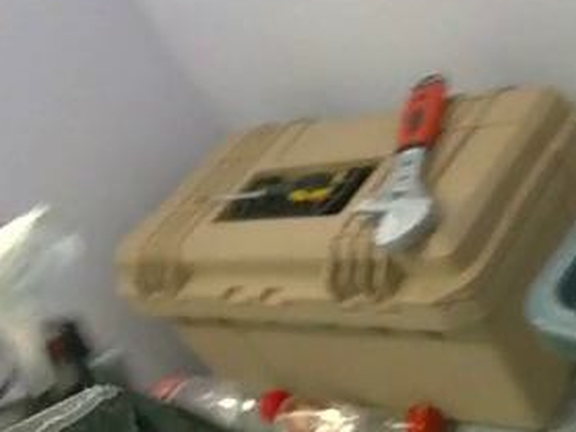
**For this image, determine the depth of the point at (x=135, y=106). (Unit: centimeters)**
105.1 centimeters

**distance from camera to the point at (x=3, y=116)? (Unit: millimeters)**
957 millimeters

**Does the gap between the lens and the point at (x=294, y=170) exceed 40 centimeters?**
yes

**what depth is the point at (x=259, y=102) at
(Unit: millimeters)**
1050 millimeters

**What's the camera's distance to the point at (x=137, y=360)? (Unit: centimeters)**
103.2 centimeters

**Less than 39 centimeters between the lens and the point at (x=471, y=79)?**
no

